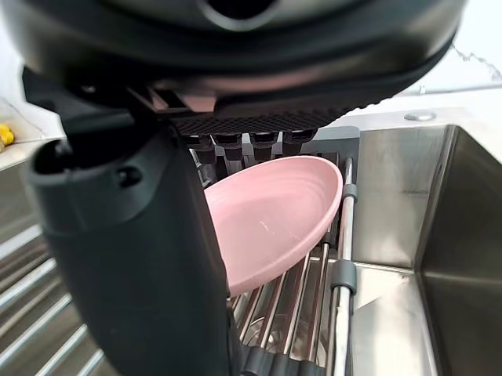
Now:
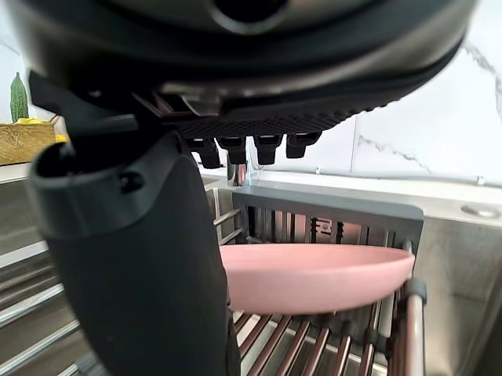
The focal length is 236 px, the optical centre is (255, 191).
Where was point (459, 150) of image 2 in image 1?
hidden
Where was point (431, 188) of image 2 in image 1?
[382, 107]
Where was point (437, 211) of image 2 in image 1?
[385, 123]
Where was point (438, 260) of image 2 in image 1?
[388, 166]
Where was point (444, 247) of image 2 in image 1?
[392, 153]
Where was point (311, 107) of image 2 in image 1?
on the gripper
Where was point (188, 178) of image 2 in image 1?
on the gripper
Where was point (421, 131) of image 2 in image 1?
hidden
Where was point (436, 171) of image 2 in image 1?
hidden
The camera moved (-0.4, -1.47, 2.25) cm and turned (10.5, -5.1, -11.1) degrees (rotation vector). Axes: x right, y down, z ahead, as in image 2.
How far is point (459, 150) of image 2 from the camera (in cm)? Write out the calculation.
Same point in image 1: hidden, so can't triangulate
Estimated depth ≈ 30.3 cm
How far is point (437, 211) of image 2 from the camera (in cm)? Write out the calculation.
Same point in image 1: (385, 123)
Lens distortion: small
With the camera's turn undone = (385, 123) rotated by (-10.5, 5.1, 11.1) degrees = (417, 194)
Disparity in x = 417 − 437 = -20 px
Pixels from centre = 417 − 255 = 162 px
Depth = (focal length × move right − pixels from centre × move ahead) / disparity = (236 × (-0.4) − 162 × 2.25) / (-20) = (-94.4 − 364.5) / (-20) = -458.9 / (-20) = 22.9 cm
